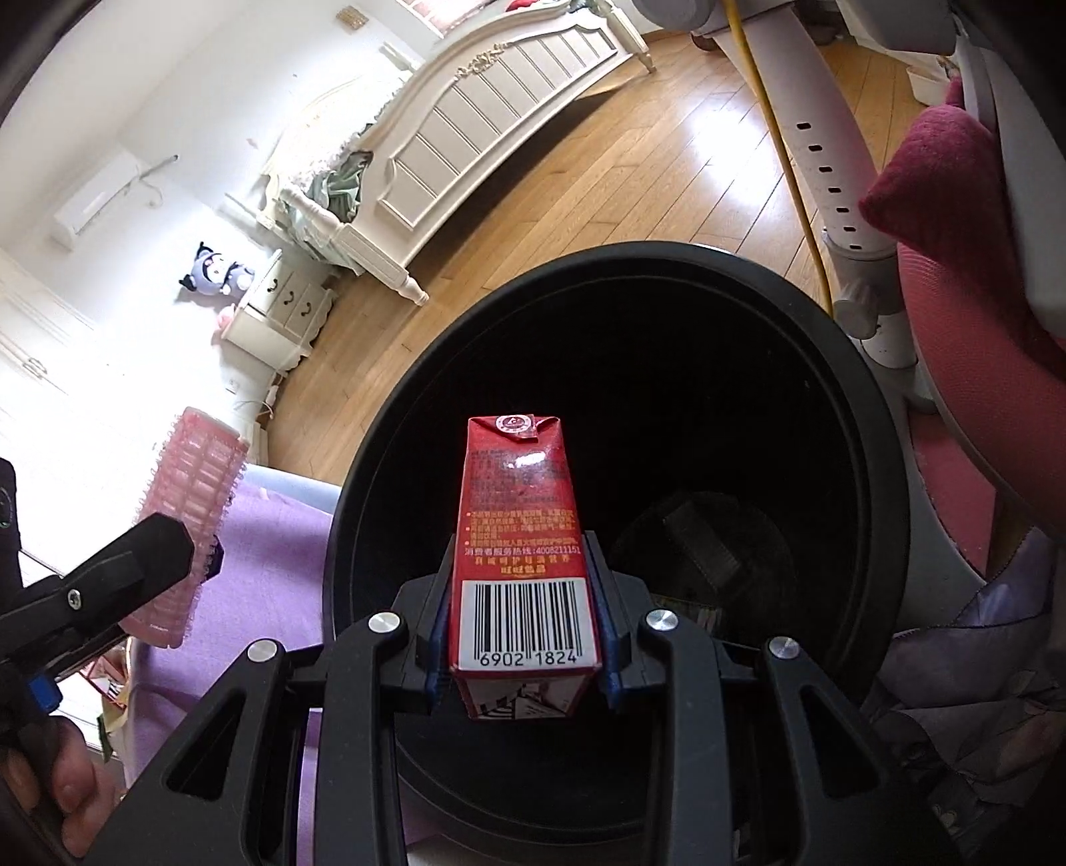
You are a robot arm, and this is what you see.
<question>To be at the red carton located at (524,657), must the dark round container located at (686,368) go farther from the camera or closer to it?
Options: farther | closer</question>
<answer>closer</answer>
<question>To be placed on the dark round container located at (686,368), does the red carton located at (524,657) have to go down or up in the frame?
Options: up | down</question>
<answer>up</answer>
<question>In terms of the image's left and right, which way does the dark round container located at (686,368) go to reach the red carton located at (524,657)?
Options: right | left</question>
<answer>left</answer>
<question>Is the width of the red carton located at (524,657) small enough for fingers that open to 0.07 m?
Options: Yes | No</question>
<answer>Yes</answer>
